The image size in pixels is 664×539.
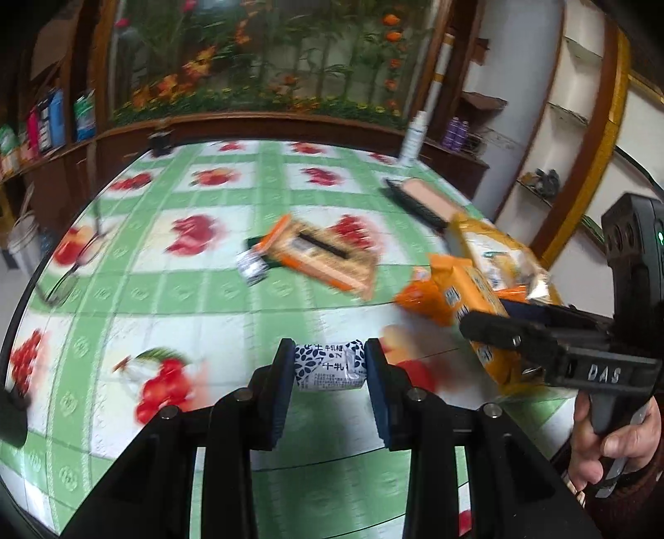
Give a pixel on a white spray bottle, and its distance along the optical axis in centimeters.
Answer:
(413, 137), 60.9 centimeters

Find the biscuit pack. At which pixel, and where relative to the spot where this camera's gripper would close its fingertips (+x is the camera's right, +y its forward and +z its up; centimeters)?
[465, 286], offset (8.7, 1.8, 3.0)

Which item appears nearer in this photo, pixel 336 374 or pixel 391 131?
pixel 336 374

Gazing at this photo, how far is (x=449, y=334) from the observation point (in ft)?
0.82

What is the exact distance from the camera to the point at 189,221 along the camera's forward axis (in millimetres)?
305

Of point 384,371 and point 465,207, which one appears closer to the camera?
point 384,371

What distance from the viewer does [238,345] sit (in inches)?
7.80

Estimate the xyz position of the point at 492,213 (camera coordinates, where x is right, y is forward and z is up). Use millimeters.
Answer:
(1116, 1453, 448)

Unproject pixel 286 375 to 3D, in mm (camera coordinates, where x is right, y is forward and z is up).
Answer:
(-18, 96, -39)

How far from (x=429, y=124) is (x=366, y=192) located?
144.8 centimetres

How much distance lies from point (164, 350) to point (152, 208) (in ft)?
0.84

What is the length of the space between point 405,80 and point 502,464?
170.3 cm

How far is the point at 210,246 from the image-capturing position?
0.28 m

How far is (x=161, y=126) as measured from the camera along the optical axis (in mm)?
442

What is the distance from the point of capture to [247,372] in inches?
7.21

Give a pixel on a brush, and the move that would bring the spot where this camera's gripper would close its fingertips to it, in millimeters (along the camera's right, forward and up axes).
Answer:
[419,203], offset (151, 267, 161)

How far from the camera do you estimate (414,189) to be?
488 millimetres

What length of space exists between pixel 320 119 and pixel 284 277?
3.958ft

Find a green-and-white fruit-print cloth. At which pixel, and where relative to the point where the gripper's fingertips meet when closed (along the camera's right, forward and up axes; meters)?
(216, 299), offset (-0.109, 0.097, 0.015)

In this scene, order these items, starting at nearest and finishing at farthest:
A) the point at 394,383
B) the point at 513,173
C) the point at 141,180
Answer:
the point at 394,383 → the point at 141,180 → the point at 513,173

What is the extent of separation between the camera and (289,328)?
221 mm
